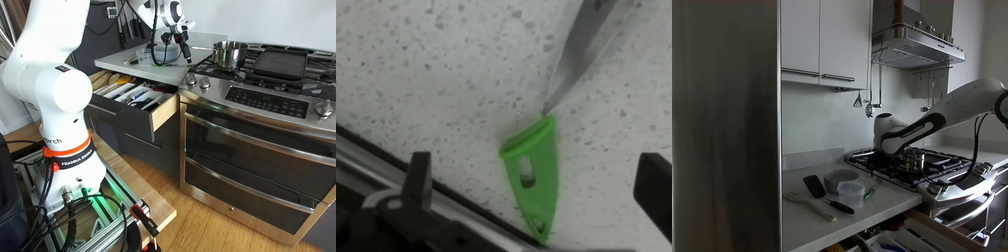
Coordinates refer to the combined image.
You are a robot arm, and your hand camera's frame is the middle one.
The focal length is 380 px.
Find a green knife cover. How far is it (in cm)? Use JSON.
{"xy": [542, 185], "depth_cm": 21.0}
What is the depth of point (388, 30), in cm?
15.7
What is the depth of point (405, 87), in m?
0.174
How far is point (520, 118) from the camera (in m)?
0.187
